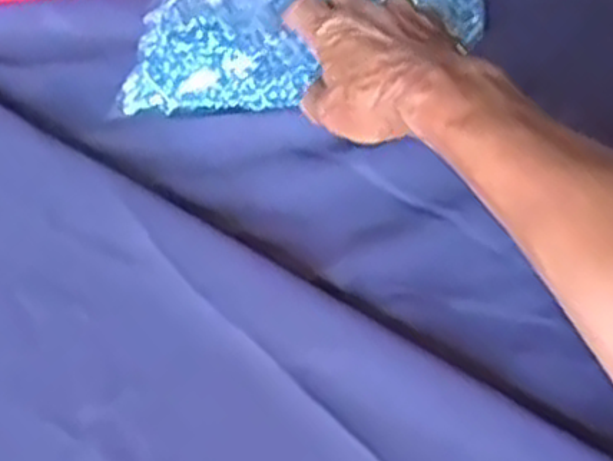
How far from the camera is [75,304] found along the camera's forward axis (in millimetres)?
439

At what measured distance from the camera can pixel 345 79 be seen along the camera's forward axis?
486 mm

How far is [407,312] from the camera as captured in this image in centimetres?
47.2

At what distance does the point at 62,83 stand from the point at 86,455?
0.265 metres

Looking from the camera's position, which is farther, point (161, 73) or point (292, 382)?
point (161, 73)

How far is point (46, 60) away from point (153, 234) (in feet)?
0.585

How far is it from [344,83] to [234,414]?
0.566ft

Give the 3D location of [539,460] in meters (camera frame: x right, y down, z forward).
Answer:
(0.091, 0.090, 0.402)

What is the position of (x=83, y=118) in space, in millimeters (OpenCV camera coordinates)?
(-124, -63, 560)

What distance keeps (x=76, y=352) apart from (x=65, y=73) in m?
0.220

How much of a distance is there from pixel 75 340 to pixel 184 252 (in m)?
0.066

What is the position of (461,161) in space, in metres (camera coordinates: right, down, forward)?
(0.063, -0.028, 0.414)

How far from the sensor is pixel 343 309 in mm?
446

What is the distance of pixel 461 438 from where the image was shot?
404 millimetres

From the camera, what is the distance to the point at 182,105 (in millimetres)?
557

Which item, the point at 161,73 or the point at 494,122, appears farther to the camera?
the point at 161,73

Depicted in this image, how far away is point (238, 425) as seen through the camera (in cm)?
40.1

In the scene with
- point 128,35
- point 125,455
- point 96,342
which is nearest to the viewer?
point 125,455

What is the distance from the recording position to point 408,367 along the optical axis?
42.8 centimetres

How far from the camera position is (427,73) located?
44.3 cm

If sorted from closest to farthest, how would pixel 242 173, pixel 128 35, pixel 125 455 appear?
pixel 125 455, pixel 242 173, pixel 128 35

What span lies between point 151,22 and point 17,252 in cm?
18.6

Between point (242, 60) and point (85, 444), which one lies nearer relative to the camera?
point (85, 444)
